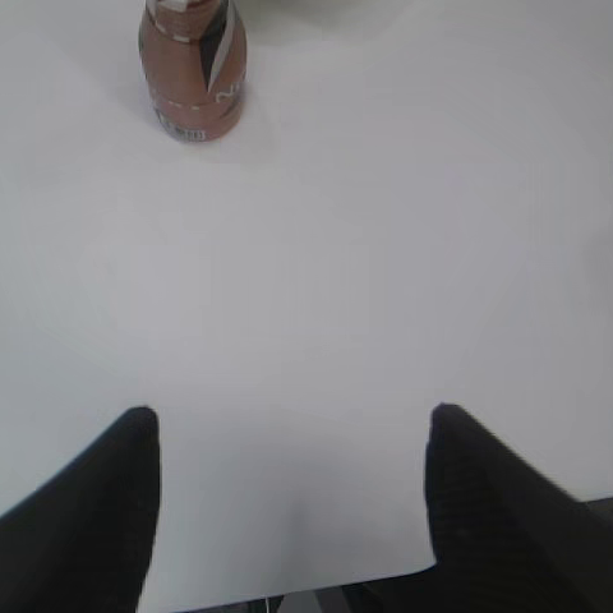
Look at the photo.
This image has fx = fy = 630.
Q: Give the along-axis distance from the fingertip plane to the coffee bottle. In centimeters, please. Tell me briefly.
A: Something like 21.8 cm.
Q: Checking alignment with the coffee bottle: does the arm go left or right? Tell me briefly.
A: left
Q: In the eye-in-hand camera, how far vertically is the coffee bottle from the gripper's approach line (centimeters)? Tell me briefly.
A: About 7.5 cm up.
